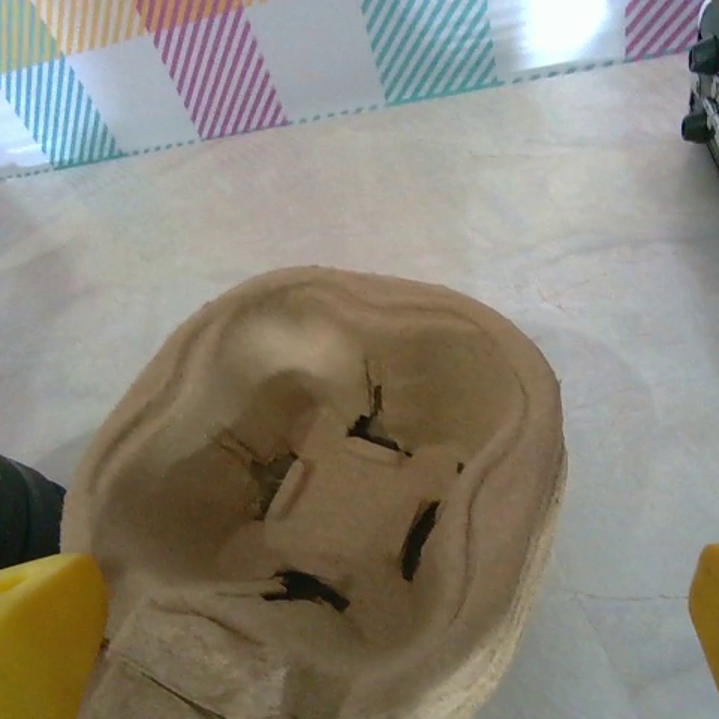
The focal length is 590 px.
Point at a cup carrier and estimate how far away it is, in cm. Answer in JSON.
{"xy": [334, 495], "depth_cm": 16.7}
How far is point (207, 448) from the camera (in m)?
0.156
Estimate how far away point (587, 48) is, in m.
0.406
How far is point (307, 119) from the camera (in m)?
0.487
